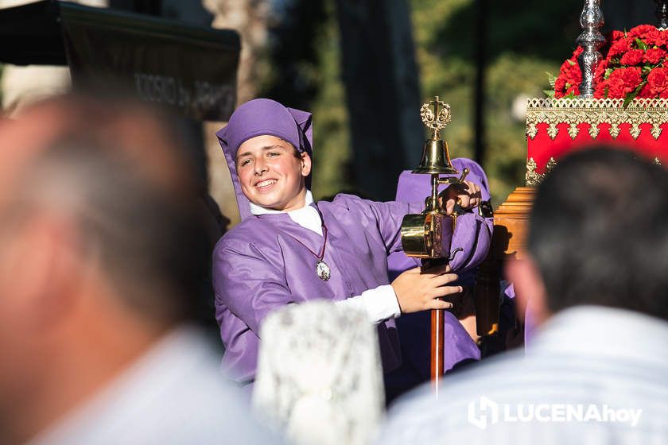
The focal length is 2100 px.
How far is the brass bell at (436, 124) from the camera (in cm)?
733.6
